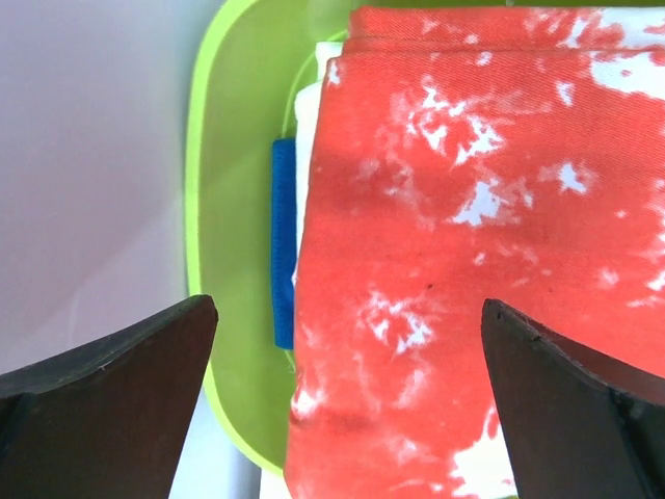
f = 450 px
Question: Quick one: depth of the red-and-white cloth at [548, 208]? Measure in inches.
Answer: about 7.0 inches

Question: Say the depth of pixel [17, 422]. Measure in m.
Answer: about 0.067 meters

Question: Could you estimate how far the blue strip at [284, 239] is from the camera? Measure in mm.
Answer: about 283 millimeters

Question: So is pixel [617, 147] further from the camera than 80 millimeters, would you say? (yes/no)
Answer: yes

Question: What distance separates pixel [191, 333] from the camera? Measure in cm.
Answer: about 13.2 centimeters

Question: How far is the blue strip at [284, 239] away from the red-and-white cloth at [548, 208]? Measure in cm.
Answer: about 15.8 centimeters

